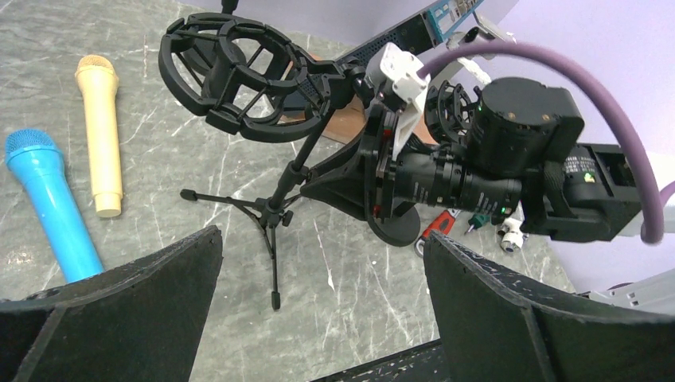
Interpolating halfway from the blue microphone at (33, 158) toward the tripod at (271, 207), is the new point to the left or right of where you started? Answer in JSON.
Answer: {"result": "right"}
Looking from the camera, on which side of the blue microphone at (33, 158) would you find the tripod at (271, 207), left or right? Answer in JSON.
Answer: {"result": "right"}
